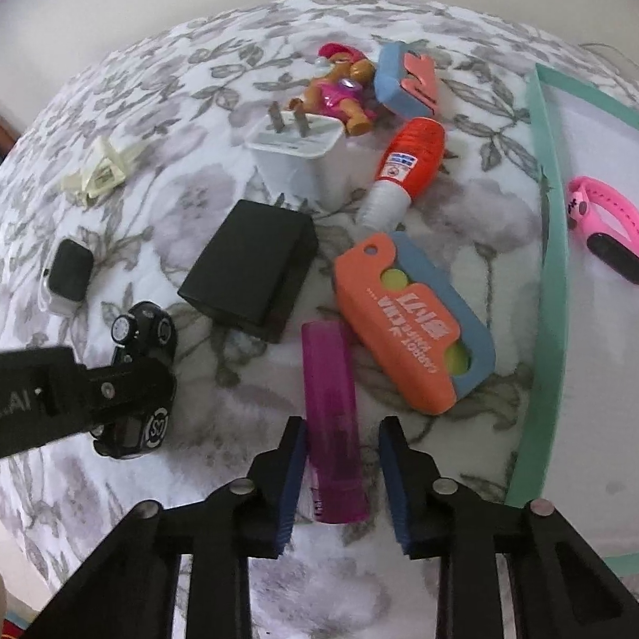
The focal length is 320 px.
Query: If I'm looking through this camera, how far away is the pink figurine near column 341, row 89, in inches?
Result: approx. 5.7 in
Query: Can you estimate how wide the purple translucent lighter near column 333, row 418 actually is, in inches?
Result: approx. 0.8 in
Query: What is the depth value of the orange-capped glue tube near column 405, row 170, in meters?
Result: approx. 0.131 m
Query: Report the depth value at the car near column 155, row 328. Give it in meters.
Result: approx. 0.124 m
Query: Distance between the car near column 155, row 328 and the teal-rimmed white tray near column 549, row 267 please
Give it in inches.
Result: approx. 6.8 in
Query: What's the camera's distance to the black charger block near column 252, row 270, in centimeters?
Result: approx. 11.7 cm
